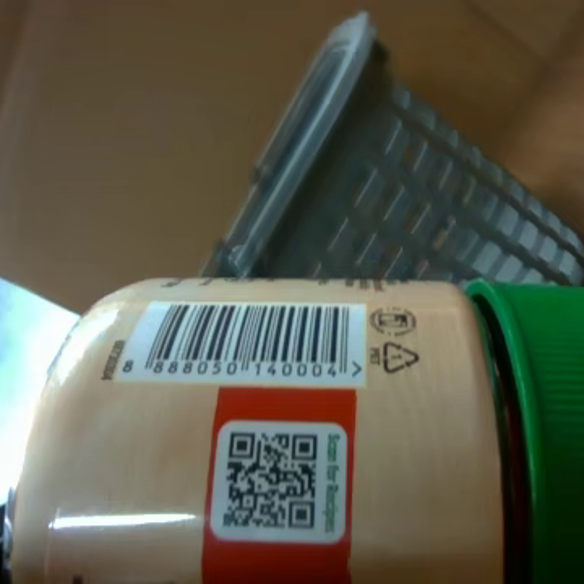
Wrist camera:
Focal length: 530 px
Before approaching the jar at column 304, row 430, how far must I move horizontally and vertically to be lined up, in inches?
left 0.2 and up 1.1
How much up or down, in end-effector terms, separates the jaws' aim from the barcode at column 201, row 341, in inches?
up 1.4
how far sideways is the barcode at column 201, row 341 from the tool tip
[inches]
left 0.8
